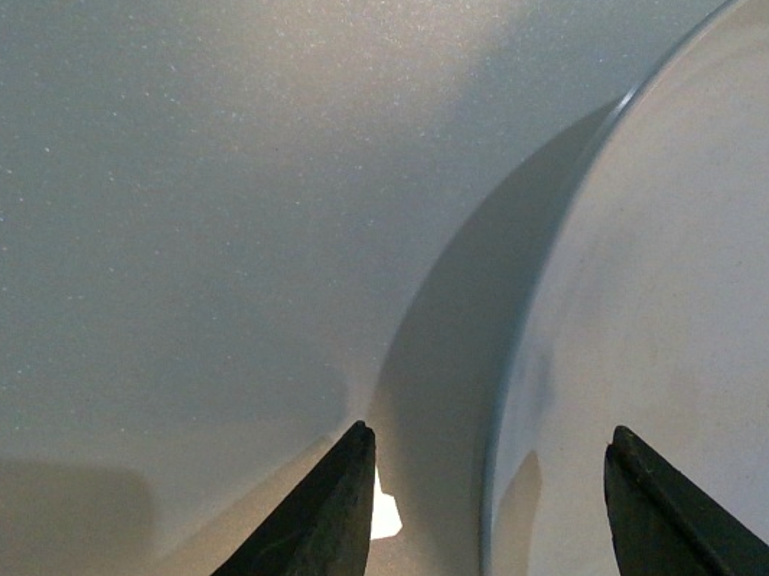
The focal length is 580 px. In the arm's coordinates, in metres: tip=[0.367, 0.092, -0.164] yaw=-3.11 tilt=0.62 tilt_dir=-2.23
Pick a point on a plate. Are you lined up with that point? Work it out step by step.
Plate: at (729, 286)
Spot straight below the gripper: (455, 425)
Error right in the picture ≈ 0.061 m
Error up in the picture ≈ 0.028 m
Picture right, in the arm's axes = (cos(yaw), sin(yaw)) = (cos(-3.11), sin(-3.11)) = (-1.000, -0.032)
Picture up, in the arm's axes = (-sin(yaw), cos(yaw)) = (0.032, -1.000)
Move = error right × picture right + error up × picture up = 0.061 × (-1.000, -0.032) + 0.028 × (0.032, -1.000) = (-0.060, -0.030) m
Target = tip + move = (0.367, 0.092) + (-0.060, -0.030) = (0.307, 0.062) m
Length of the move = √((-0.060)² + (-0.030)²) = 0.067 m
Lined up (within 0.02 m)? 0.067 ≥ 0.02, so no
